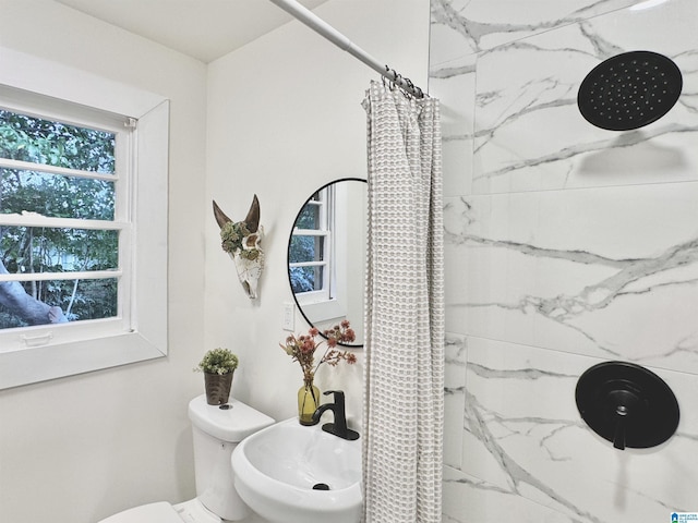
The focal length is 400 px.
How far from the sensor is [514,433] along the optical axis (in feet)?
3.61

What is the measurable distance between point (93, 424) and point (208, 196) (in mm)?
1162

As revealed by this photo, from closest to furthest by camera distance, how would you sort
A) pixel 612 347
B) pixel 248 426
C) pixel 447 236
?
pixel 612 347
pixel 447 236
pixel 248 426

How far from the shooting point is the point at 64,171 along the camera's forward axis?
1.66 metres

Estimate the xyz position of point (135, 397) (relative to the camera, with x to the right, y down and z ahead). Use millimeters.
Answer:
(-983, 626, 1836)

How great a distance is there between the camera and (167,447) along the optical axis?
1.94 m

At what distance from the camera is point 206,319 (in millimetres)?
2107

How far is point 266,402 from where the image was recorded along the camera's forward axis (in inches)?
70.7

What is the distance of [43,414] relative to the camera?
1.58 meters

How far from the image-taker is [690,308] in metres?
0.87

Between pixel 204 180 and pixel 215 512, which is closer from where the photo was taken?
pixel 215 512

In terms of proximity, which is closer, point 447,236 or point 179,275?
point 447,236

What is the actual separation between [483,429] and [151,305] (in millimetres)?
1533

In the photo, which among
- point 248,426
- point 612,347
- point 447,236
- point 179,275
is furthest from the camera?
point 179,275

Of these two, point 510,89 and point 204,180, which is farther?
point 204,180

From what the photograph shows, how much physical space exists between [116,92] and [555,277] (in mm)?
1890

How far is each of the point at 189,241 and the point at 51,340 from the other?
2.33 feet

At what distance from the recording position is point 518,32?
43.0 inches

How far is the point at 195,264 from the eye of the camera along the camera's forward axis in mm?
2066

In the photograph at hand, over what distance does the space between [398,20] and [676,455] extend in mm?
1433

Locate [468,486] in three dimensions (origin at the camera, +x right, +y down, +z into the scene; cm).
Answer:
(35, 67, 118)

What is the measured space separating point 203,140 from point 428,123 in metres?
1.42

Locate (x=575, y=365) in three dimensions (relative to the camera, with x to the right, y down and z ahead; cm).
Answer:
(57, 26, 101)
